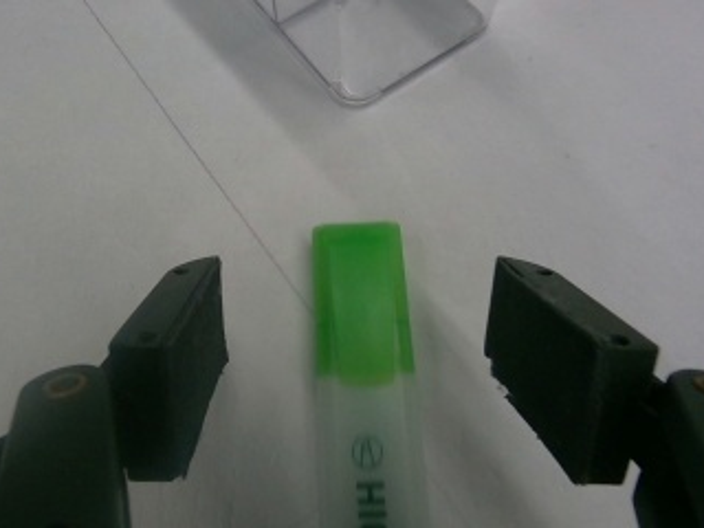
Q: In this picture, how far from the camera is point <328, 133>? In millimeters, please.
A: 149 millimeters
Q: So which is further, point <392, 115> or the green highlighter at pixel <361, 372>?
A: Point <392, 115>
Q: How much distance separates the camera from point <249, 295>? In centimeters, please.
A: 13.2 centimeters
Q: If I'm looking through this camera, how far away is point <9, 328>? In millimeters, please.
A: 127 millimeters
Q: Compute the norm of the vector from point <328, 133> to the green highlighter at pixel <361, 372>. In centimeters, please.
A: 7.6 centimeters
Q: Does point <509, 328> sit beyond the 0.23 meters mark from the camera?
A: No
